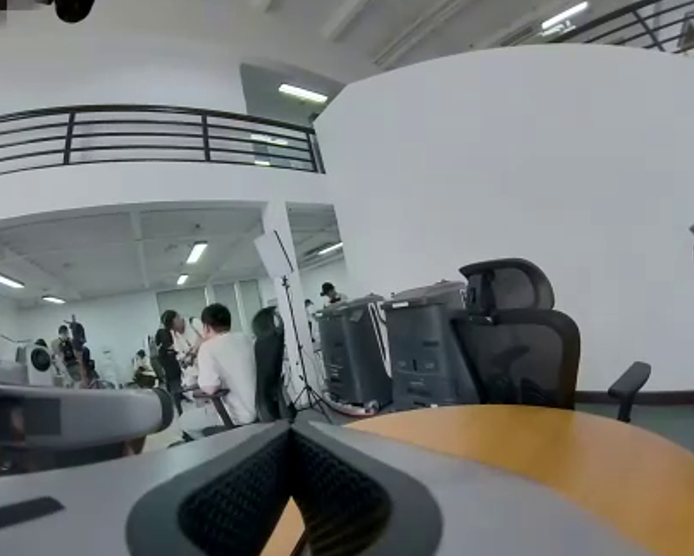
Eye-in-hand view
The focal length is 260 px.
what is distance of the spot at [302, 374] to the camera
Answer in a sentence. From the viewpoint of this photo, the spot at [302, 374] is 2.37 metres away.
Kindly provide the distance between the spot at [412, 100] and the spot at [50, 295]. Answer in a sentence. Measured in 3D, the distance from the spot at [412, 100] to the spot at [50, 295] is 6.49 metres.
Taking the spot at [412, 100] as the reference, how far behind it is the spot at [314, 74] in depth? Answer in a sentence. Subtracting the depth of the spot at [412, 100] from that of the spot at [314, 74] gives 1.54 metres.
